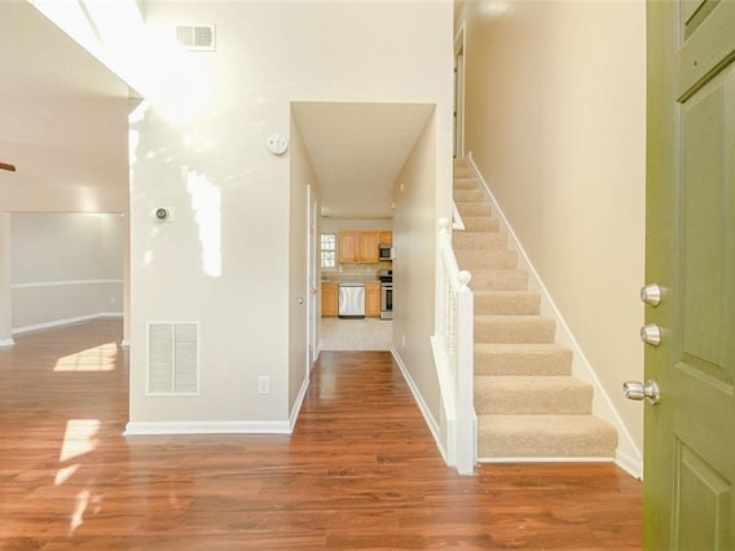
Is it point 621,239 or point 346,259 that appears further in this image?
point 346,259

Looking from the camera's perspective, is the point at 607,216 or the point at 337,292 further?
the point at 337,292

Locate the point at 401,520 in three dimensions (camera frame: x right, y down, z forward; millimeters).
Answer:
(161, 1160, 1861)

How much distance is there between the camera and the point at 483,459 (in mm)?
2407

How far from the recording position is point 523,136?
369 cm

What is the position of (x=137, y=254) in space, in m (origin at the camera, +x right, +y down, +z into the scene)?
(-1.64, -0.15, 2.78)

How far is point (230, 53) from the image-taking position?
2.74 m

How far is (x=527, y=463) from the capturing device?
7.84 ft

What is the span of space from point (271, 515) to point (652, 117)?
2.15 meters

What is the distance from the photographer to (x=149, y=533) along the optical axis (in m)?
1.77

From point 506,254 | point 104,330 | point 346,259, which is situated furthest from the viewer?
point 346,259

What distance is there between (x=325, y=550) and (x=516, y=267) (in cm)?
288

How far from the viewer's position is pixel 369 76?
2729 millimetres

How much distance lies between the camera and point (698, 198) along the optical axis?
31.7 inches

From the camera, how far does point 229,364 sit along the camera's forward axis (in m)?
2.83

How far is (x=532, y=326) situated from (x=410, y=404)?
3.95 feet

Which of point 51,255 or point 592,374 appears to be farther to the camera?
point 51,255

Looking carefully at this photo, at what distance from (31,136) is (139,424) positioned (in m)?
2.85

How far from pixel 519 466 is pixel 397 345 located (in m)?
2.68

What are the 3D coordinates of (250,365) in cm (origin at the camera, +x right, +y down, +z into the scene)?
(-85, 65, 284)

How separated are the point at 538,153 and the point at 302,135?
2.04 meters

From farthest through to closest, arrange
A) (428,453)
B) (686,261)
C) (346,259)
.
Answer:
(346,259)
(428,453)
(686,261)

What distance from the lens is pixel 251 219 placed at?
2.80 metres
